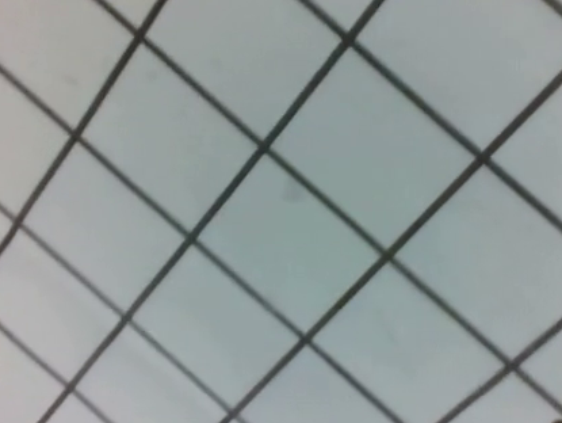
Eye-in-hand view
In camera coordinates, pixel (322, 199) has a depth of 11.3 in.
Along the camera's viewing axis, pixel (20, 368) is 13.4 in out.
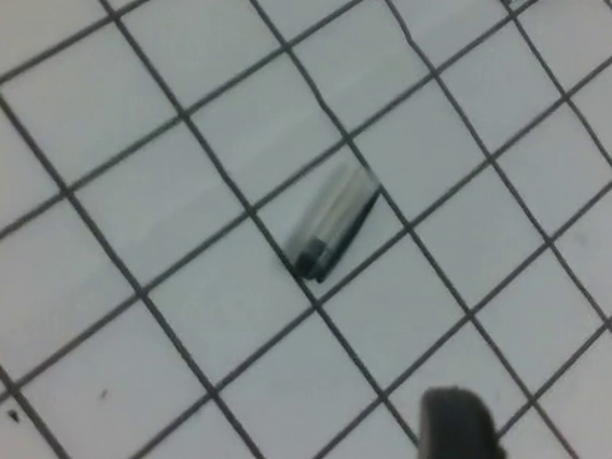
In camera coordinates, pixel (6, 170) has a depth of 12.6 in.
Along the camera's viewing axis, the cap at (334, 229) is 14.1 in out.
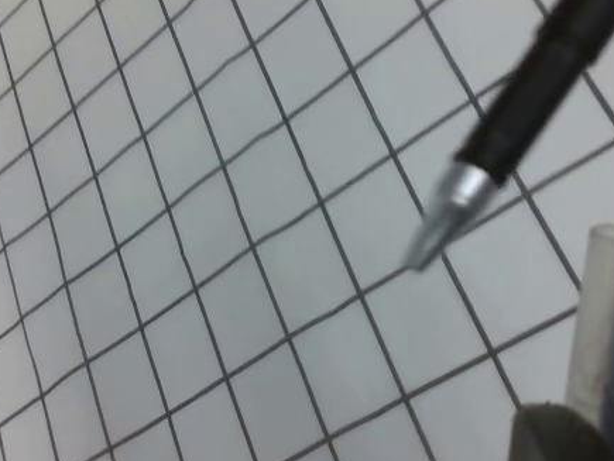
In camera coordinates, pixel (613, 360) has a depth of 4.0 in.
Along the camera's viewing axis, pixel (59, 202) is 22.0 in out.
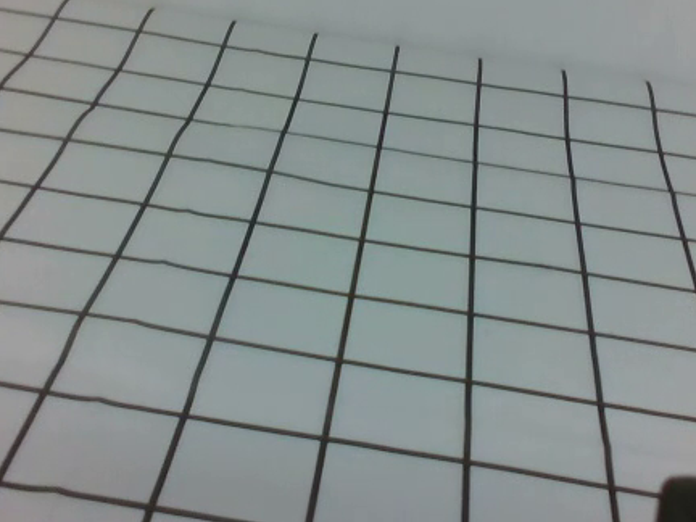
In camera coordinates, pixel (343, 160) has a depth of 21.2 in.
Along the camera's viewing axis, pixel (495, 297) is 18.1 in out.
